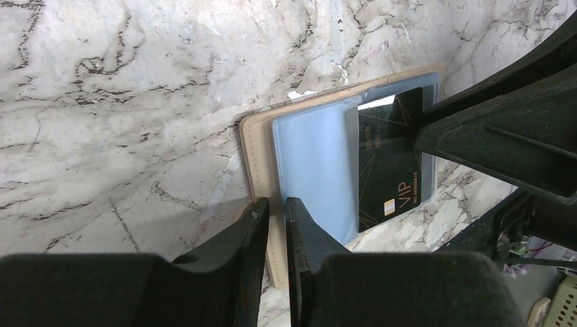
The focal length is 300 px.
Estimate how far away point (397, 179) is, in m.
0.196
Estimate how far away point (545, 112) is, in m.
0.143
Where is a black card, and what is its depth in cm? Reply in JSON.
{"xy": [389, 122], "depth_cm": 18.1}
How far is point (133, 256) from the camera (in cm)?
3.4
